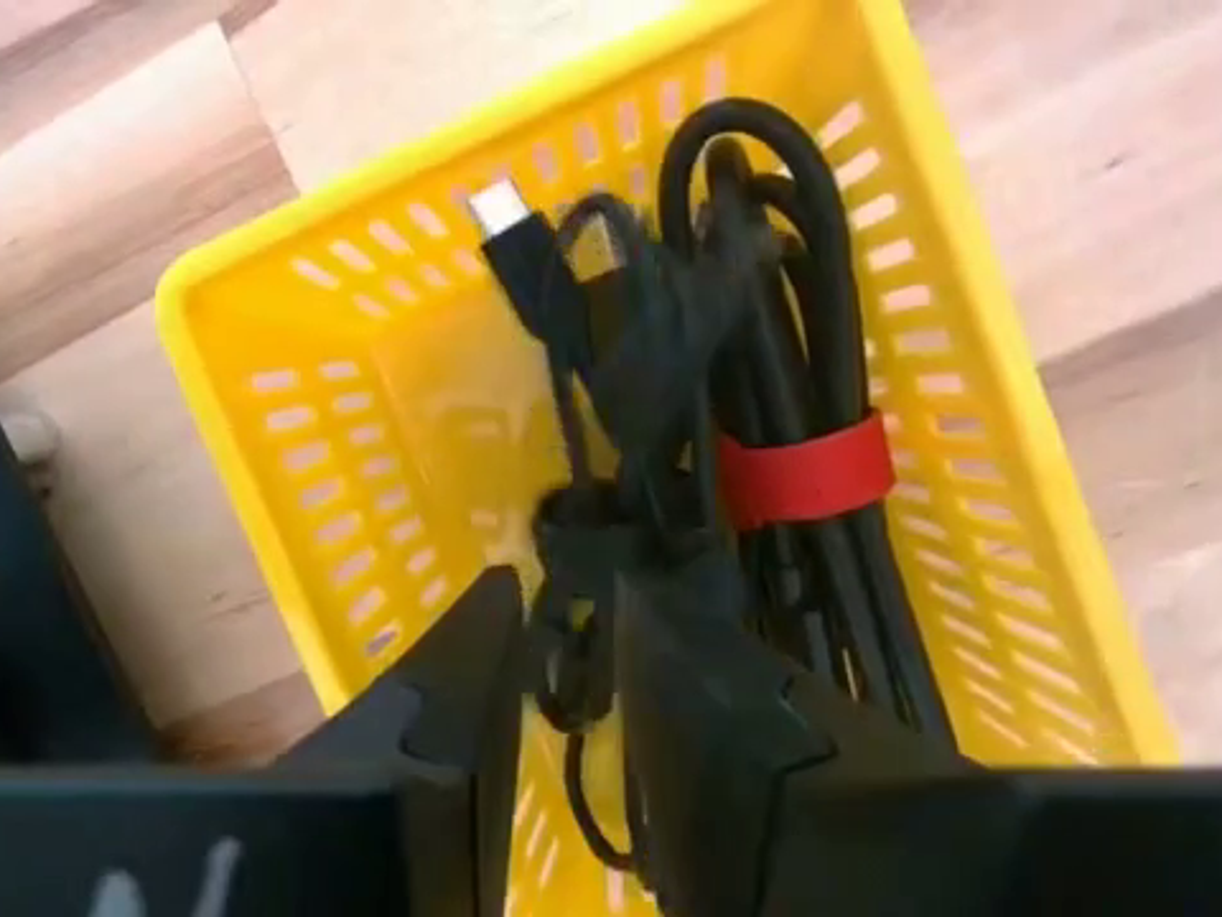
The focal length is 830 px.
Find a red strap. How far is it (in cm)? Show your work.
Pixel: (798, 472)
Opposite edges: (721, 485), (890, 462)
Apparent span = √((890 - 721)² + (485 - 462)²) = 171 px
True span ≈ 2.6 cm
Distance = focal length × true span / apparent span = 830 × 2.6 / 171 = 12.6 cm
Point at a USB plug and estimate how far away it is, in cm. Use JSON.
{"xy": [510, 220], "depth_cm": 12.9}
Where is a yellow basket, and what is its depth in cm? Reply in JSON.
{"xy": [367, 434], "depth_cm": 16.5}
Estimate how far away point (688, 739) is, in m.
0.077
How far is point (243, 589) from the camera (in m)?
0.193
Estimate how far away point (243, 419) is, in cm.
12.8
